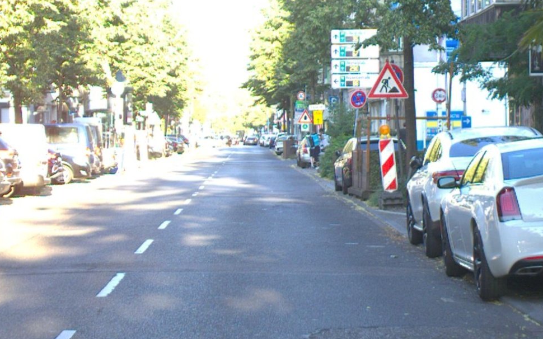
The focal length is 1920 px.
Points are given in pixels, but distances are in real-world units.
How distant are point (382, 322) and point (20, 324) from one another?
2.98 meters

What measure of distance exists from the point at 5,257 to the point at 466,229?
668 cm

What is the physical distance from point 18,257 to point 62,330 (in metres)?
9.19

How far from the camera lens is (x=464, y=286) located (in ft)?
65.4

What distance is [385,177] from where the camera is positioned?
43378 mm

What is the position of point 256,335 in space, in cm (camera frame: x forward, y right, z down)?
(1475, -11, 127)

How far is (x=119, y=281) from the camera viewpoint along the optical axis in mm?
19784

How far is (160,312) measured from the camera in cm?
1663

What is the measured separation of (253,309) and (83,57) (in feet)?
202

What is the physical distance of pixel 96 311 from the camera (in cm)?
1660

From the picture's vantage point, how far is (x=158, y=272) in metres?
20.9

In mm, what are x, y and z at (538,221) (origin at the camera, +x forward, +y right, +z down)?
(17514, 2431, 469)

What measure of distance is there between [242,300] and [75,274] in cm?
376

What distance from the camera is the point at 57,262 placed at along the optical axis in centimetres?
2306

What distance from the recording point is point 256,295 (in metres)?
18.5

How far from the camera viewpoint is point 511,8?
47.8 metres

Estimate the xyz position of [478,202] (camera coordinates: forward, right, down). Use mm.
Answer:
(19675, 2117, 342)
